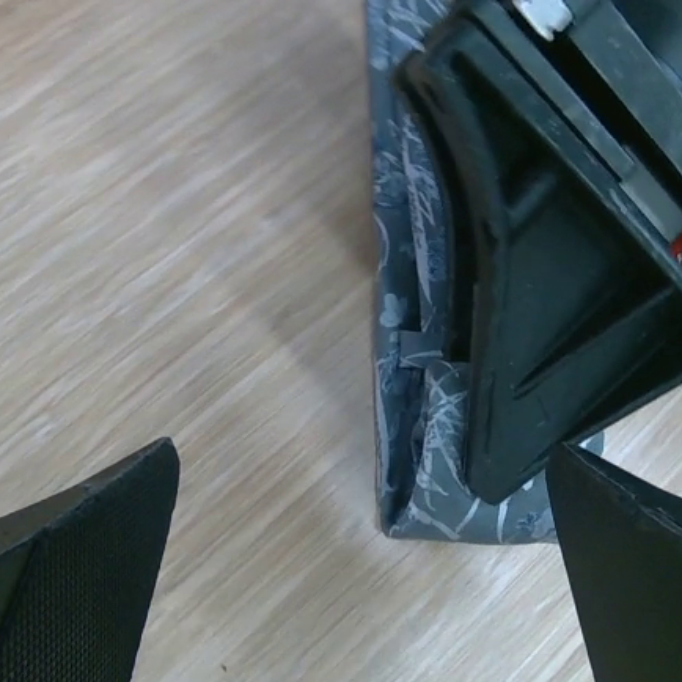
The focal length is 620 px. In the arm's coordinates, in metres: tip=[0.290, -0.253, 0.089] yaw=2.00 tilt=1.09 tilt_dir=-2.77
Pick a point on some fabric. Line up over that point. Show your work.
Fabric: pixel (428, 502)
Going straight down, the gripper lands at: (350, 473)
Gap right in the image ≈ 0.021 m
Gap up in the image ≈ -0.011 m
Image right, in the arm's axes = (cos(yaw), sin(yaw)) = (cos(2.00), sin(2.00)) = (-0.416, 0.909)
Image up, in the arm's axes = (-sin(yaw), cos(yaw)) = (-0.909, -0.416)
Move = gap right * image right + gap up * image up = 0.021 * (-0.416, 0.909) + (-0.011) * (-0.909, -0.416) = (0.001, 0.024) m
Goal = tip + move = (0.290, -0.253) + (0.001, 0.024) = (0.291, -0.229) m
Length of the move = sqrt(0.001^2 + 0.024^2) = 0.024 m
Lined up to begin with (within 0.02 m)? 0.024 >= 0.02, so no
